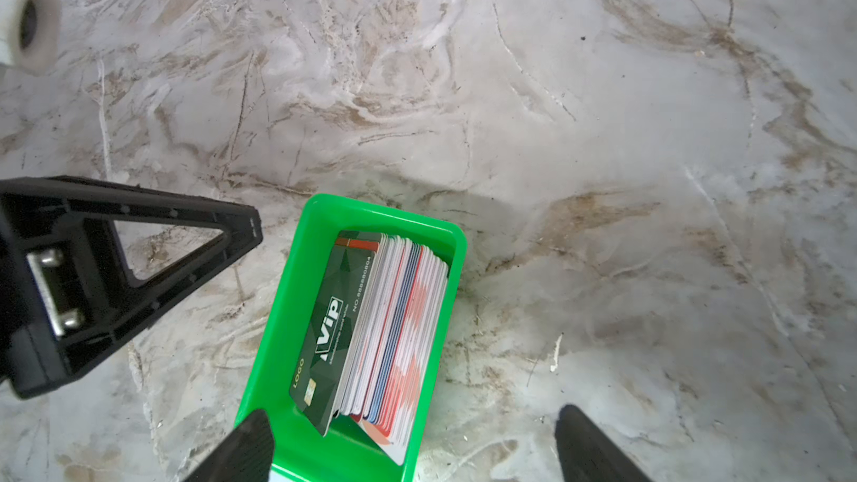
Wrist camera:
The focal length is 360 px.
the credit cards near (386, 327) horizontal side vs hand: left
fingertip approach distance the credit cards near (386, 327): 71 mm
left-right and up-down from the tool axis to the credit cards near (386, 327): 12 mm left; 32 mm down
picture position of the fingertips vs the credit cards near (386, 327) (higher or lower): lower
